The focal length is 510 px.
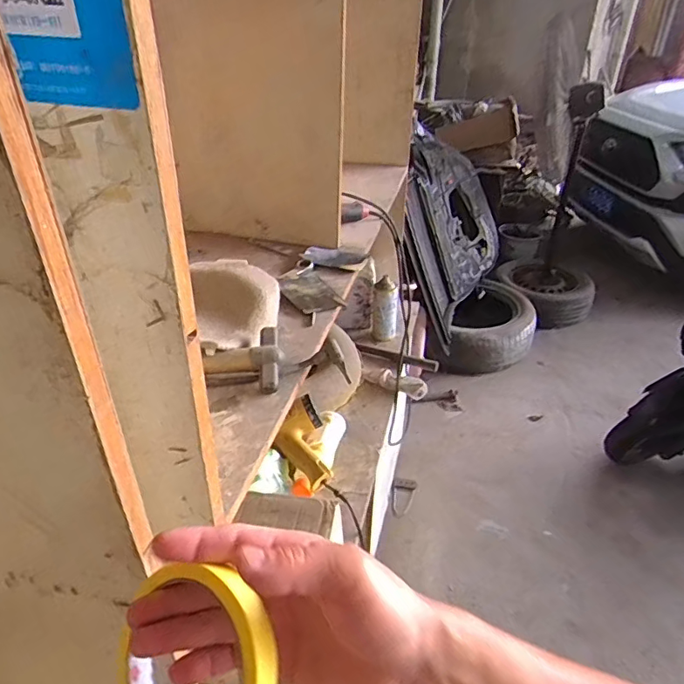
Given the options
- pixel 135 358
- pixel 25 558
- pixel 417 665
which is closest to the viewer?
pixel 417 665

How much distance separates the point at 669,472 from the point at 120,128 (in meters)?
2.03

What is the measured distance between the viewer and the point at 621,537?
163.5 cm

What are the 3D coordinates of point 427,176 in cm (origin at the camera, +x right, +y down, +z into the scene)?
(38.0, -73.0, 225.3)

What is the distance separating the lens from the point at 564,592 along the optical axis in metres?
1.51

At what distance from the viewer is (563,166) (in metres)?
2.49

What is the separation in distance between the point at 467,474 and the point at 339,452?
1.00m

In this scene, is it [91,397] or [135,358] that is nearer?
[91,397]

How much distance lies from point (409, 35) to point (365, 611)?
127.6cm

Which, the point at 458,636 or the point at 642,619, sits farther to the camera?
the point at 642,619

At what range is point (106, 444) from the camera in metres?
0.28

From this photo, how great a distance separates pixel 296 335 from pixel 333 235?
29.0 centimetres

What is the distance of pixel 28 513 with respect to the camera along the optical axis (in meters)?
0.34

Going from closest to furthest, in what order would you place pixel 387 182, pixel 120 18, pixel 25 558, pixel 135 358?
pixel 120 18, pixel 135 358, pixel 25 558, pixel 387 182

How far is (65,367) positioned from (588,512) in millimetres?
1829

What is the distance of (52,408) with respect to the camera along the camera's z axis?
0.27m

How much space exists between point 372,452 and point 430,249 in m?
1.42

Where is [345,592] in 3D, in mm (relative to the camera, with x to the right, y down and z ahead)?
(1, 116, 237)

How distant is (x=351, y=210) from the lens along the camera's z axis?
39.19 inches

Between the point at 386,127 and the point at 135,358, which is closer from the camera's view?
the point at 135,358

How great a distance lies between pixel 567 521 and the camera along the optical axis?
1696 millimetres

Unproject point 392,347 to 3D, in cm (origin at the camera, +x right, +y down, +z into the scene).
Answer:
(13.6, 1.5, 138.5)

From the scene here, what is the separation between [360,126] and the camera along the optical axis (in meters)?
1.34
